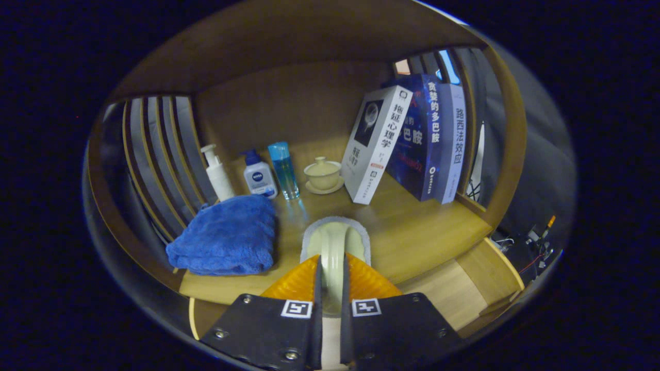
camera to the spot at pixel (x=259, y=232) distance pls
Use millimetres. 203mm
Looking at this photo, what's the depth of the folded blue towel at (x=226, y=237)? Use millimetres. 183mm
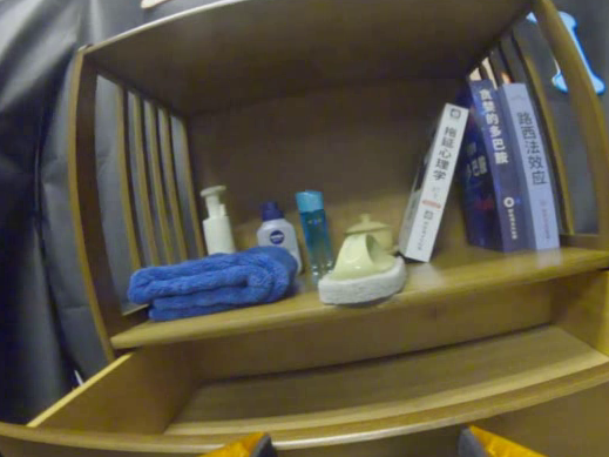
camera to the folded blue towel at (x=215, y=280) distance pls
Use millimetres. 383mm
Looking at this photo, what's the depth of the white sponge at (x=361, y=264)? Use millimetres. 318mm
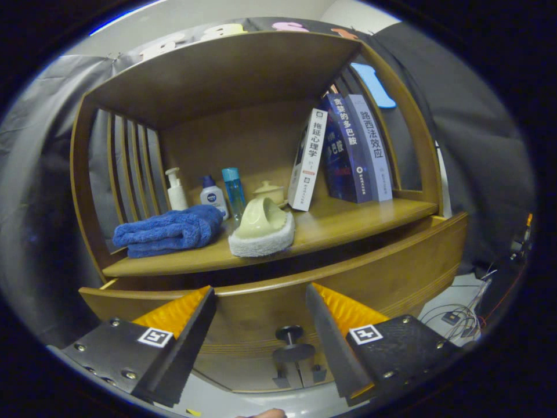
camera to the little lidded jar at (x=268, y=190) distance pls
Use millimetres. 429mm
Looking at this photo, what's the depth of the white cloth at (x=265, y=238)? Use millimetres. 188mm
